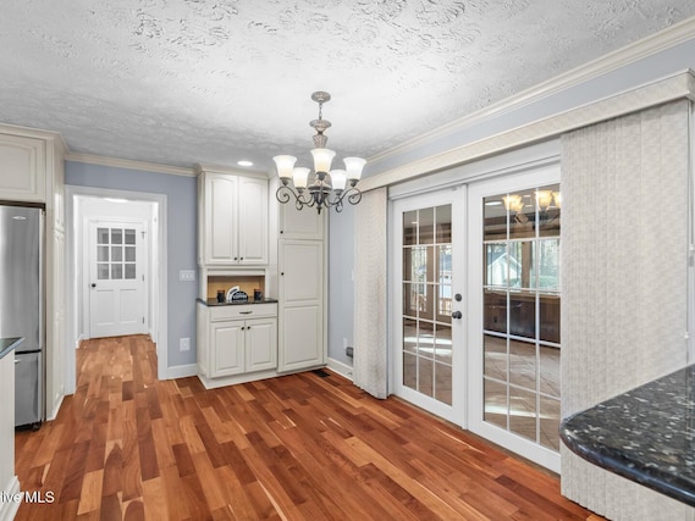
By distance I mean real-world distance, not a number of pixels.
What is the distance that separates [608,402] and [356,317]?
3162mm

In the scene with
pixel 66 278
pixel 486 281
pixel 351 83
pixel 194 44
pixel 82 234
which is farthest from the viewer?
pixel 82 234

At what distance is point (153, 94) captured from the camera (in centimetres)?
233

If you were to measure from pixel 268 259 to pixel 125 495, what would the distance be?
2709 millimetres

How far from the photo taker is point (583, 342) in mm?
2104

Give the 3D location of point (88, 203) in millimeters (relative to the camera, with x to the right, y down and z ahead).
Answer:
(-4280, -947, 5949)

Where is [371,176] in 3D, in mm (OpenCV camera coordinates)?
(235, -831, 3666)

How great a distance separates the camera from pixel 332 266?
14.9ft

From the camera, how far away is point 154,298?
216 inches

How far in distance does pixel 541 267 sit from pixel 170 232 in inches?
145

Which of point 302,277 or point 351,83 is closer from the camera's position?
point 351,83

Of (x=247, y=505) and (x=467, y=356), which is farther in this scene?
(x=467, y=356)

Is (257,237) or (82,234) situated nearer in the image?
(257,237)

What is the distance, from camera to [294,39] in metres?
1.78

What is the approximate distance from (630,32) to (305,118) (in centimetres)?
189

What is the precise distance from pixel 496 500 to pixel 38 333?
3487mm

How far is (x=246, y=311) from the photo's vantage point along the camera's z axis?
4.04m

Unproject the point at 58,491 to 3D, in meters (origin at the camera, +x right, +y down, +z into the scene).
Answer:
(-1.67, 1.33, 2.07)

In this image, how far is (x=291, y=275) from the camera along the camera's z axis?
4290 mm

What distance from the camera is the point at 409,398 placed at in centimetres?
351

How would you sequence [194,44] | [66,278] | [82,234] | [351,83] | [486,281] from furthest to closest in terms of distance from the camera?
1. [82,234]
2. [66,278]
3. [486,281]
4. [351,83]
5. [194,44]

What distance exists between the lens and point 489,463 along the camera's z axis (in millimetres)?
2484

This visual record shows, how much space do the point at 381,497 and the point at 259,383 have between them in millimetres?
2224
